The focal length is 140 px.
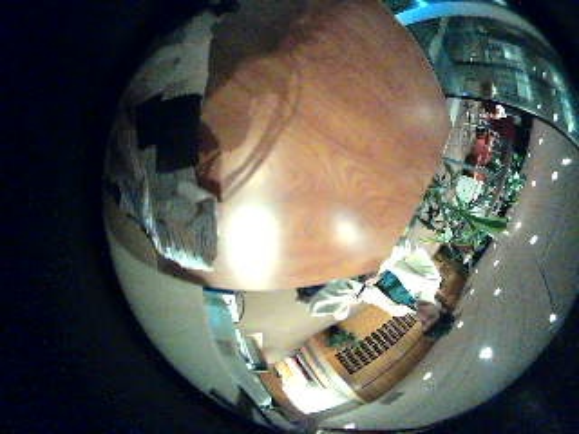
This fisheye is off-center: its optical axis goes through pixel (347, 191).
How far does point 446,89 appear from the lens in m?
0.67

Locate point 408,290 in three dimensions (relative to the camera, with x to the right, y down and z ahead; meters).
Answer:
(0.378, 0.619, 0.683)

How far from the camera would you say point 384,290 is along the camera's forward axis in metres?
0.78

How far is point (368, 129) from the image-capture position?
0.20m

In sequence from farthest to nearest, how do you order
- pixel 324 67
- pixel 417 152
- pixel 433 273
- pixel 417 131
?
1. pixel 433 273
2. pixel 417 152
3. pixel 417 131
4. pixel 324 67

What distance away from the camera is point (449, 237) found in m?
0.70

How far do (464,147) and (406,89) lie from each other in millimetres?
3649

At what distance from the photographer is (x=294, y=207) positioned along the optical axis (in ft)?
0.62

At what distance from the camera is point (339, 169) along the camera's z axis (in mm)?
205

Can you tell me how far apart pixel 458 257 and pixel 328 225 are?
7286mm

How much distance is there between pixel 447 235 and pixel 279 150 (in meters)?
0.98

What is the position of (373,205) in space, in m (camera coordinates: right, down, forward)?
(0.056, 0.030, 0.287)

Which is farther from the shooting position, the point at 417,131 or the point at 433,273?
the point at 433,273

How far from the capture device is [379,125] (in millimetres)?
213

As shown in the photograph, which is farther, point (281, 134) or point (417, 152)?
point (417, 152)

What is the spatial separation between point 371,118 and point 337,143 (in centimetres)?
7.4

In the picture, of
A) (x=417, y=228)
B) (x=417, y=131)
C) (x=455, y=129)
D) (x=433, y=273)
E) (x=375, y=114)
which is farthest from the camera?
(x=417, y=228)

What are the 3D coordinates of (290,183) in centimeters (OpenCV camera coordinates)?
(-7.5, -1.0, 17.2)

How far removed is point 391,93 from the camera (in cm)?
19.9

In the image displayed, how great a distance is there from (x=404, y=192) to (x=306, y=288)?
0.70 m

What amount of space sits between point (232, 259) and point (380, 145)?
31.5 cm

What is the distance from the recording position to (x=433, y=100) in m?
0.27

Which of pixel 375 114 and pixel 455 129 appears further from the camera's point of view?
pixel 455 129
